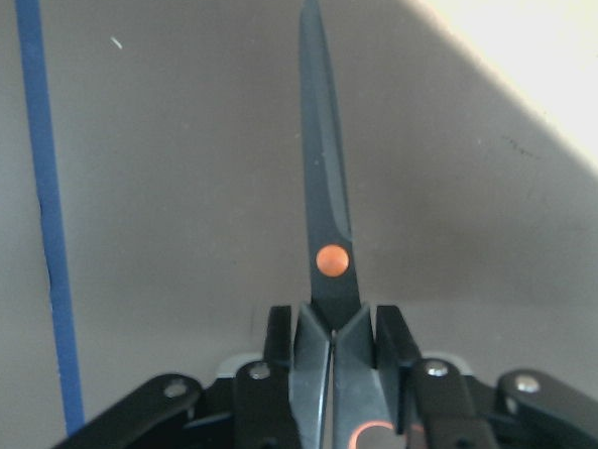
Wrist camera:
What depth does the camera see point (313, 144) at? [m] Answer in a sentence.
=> Point (313, 144) has a depth from the camera of 0.145 m.
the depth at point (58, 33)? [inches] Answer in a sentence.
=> The distance from the camera to point (58, 33) is 7.2 in.
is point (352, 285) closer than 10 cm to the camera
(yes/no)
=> No.
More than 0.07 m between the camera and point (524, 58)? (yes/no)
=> Yes.
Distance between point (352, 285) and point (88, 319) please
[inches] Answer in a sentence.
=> The segment joining point (352, 285) and point (88, 319) has a length of 5.0 in.
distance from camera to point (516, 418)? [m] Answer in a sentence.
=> The camera sees point (516, 418) at a depth of 0.100 m.
